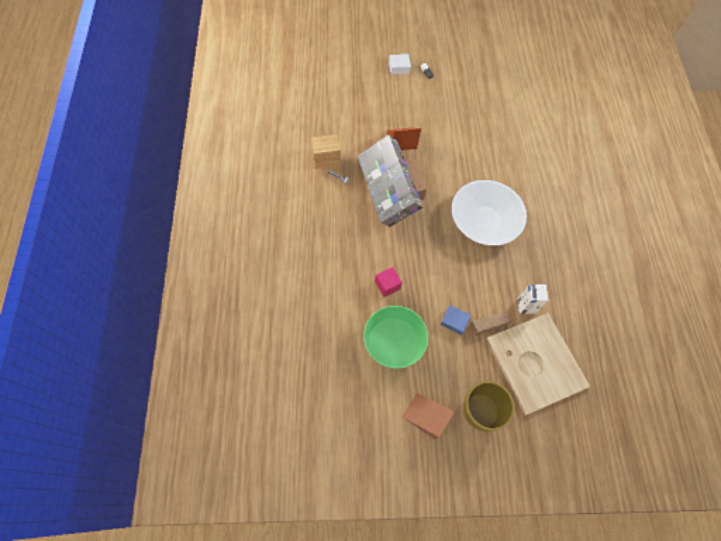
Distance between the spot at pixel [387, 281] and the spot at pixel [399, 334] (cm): 9.4 cm
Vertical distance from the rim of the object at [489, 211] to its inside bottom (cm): 3.1 cm
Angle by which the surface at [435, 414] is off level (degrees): 32°
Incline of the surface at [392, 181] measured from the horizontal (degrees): 37°
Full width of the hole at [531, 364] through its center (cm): 4.4 cm
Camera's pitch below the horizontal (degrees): 66°
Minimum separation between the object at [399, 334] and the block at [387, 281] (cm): 3.1 cm
